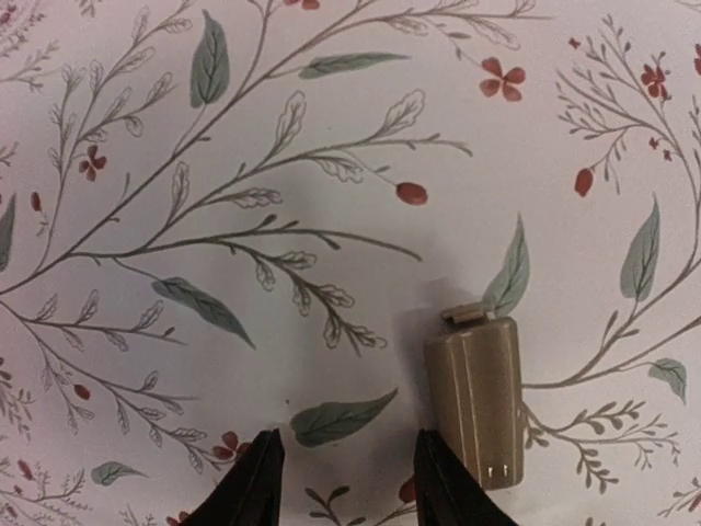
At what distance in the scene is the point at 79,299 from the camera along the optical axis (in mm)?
103

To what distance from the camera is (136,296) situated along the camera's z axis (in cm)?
10.1

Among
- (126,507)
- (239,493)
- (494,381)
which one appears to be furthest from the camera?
(126,507)

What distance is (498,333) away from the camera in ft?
0.274

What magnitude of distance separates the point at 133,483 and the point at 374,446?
92 mm

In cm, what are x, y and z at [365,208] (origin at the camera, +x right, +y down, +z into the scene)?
(0.4, -1.2, 9.4)

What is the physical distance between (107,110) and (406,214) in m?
0.102

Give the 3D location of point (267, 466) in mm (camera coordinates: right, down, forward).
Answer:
(-19, 50, 79)

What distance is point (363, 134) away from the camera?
3.67 inches

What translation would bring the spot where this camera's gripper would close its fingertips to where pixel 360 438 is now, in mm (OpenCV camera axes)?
(3, -2, 4)

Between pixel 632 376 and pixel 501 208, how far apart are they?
0.069 metres

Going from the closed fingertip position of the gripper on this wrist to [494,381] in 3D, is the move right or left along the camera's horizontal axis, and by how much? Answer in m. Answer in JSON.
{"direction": "right", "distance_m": 0.036}

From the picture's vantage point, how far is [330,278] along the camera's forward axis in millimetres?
95

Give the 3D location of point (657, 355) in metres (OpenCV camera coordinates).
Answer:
(0.098, 0.031, 0.087)

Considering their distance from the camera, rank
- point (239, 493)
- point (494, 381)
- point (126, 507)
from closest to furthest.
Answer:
point (239, 493), point (494, 381), point (126, 507)

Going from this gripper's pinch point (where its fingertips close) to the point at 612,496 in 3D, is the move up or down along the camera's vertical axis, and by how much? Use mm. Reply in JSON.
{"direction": "down", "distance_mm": 31}

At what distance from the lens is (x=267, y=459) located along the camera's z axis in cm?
7.9

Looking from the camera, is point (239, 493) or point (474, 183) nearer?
point (239, 493)

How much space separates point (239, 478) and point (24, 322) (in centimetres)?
11.3

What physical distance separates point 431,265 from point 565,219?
0.131 feet

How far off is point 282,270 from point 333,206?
2.1 centimetres

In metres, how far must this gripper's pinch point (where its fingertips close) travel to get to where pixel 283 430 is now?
0.020

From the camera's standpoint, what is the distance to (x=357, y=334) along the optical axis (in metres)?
0.095

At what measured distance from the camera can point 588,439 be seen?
0.295 ft

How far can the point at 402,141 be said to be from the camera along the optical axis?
0.092 meters

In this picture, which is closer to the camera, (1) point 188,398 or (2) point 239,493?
(2) point 239,493
